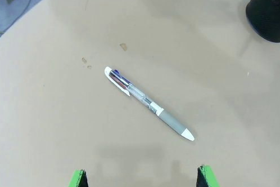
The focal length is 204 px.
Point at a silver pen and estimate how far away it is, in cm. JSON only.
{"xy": [150, 104], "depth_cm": 24.2}
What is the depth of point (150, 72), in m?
0.255
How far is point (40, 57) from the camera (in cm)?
28.2
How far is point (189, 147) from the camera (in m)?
0.238
